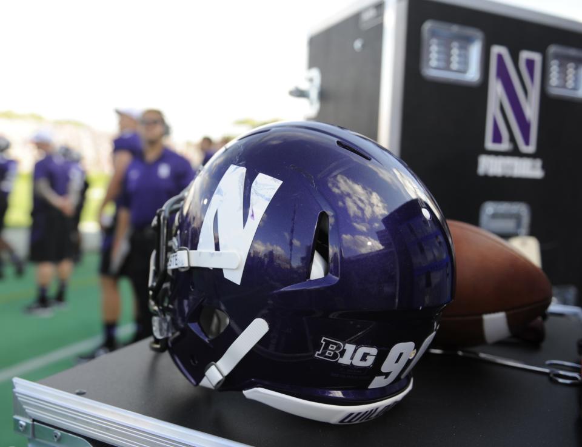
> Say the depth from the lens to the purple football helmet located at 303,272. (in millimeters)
About 708 millimeters from the camera.
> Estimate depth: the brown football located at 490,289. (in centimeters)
84.8 centimeters or so.
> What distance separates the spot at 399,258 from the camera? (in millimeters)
I'd say 703 millimeters.
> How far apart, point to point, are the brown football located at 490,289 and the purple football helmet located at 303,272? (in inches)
10.2 inches or so.
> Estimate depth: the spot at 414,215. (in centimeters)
Close to 71.8 centimeters.
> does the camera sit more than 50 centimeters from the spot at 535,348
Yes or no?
yes
